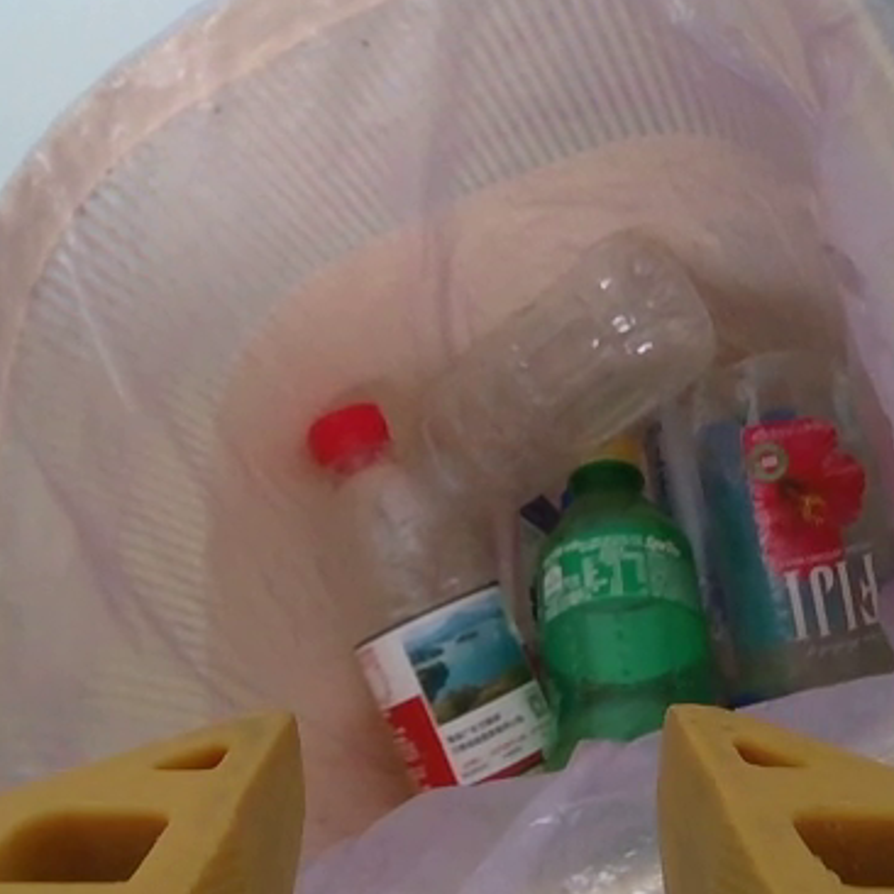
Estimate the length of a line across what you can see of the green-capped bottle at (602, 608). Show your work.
True size ≈ 6.0 cm
Edge pixels: (538, 618), (699, 593)
Size in the image = √((699 - 538)² + (618 - 593)²) = 163 px
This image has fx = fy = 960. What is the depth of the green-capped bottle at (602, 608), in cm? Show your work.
Distance from the camera = focal length × true size / size in the image = 960 × 6.0 / 163 = 35.3 cm
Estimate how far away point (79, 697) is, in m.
0.258
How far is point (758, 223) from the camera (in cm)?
33.2
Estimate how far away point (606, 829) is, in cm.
13.8
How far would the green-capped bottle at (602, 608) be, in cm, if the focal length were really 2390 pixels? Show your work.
Distance from the camera = focal length × true size / size in the image = 2390 × 6.0 / 163 = 88.0 cm
